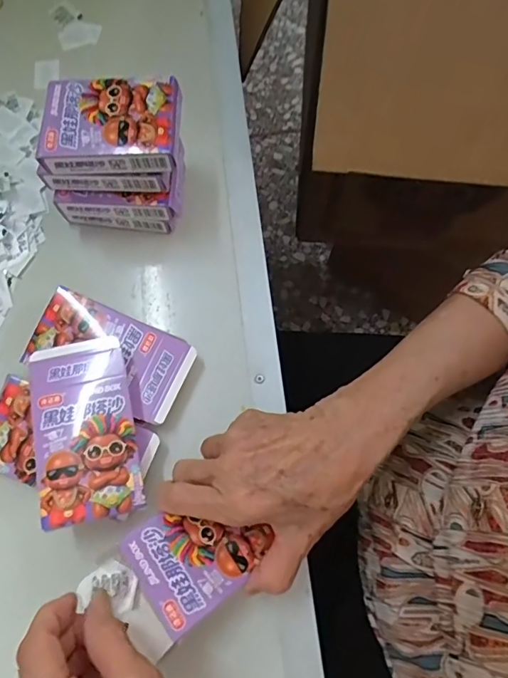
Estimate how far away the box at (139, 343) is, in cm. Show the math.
Edges: (39, 320), (180, 390)
Physical size ≈ 12.0 cm
Apparent size = √((180 − 39)² + (390 − 320)²) = 157 px
Focal length ≈ 490 px
Distance = focal length × physical size ÷ apparent size = 490 × 12.0 ÷ 157 = 37.5 cm
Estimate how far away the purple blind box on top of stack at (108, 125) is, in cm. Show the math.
Edges: (40, 127), (179, 126)
Physical size ≈ 9.8 cm
Apparent size = √((179 − 40)² + (127 − 126)²) = 139 px
Distance = focal length × physical size ÷ apparent size = 490 × 9.8 ÷ 139 = 34.5 cm
